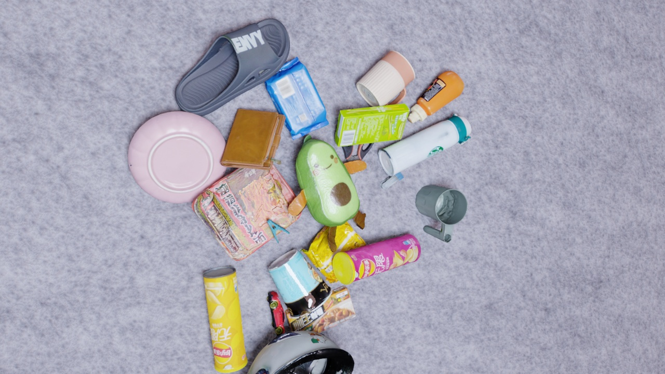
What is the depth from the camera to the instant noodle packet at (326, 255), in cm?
107.5
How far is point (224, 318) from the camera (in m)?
0.98
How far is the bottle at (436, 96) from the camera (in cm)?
110.9
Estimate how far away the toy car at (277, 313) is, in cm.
106.2
